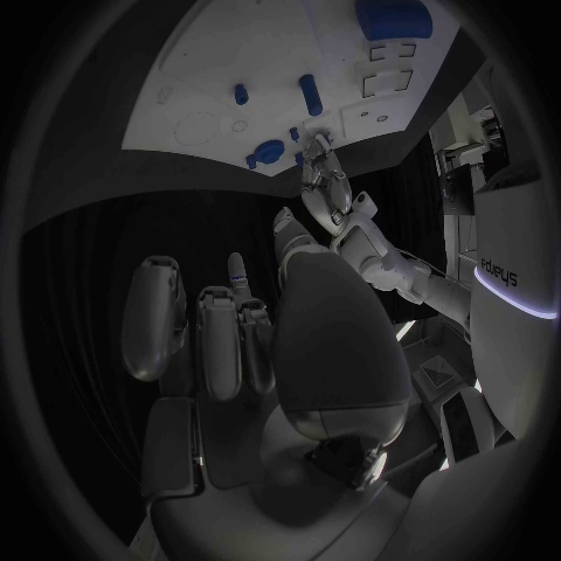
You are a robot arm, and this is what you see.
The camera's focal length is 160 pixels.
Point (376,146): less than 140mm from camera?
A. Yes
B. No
B
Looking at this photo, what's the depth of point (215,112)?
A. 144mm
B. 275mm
A
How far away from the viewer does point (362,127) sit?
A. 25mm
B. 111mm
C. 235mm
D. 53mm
C
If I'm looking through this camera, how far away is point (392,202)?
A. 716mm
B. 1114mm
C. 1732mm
B
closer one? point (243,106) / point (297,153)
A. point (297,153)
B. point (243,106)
B
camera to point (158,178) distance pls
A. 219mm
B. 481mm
A
